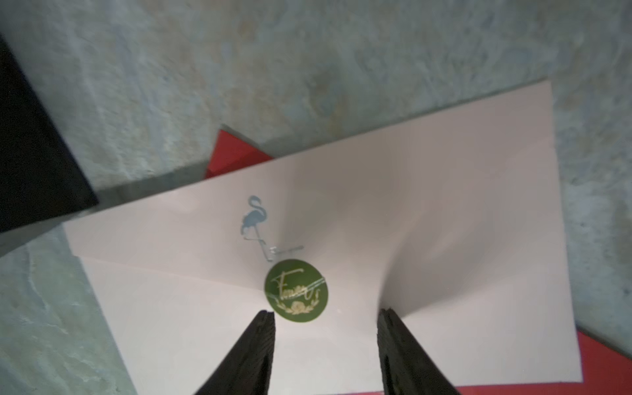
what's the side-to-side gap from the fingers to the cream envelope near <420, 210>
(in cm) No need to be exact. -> right by 4 centimeters
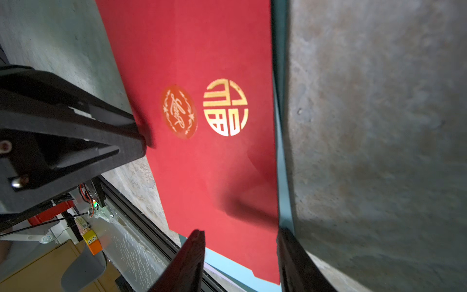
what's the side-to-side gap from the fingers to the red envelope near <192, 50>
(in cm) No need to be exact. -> left by 2 centimeters
